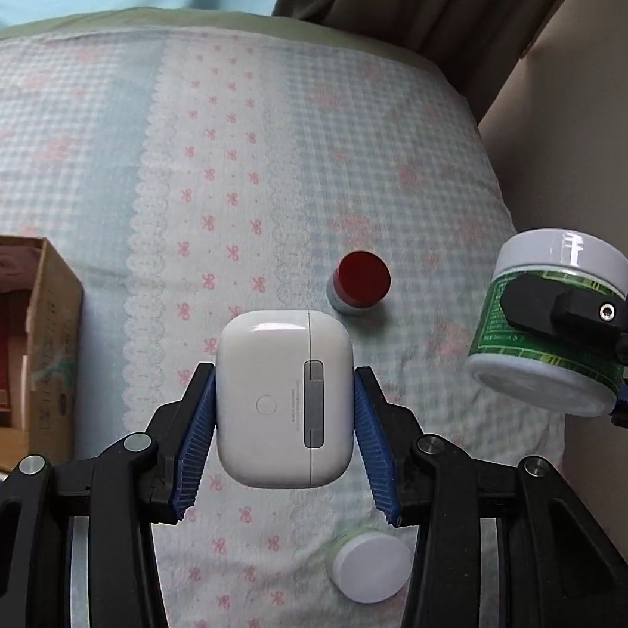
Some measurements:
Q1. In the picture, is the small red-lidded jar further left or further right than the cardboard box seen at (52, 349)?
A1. right

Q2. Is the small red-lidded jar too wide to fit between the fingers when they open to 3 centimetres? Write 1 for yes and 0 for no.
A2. 1

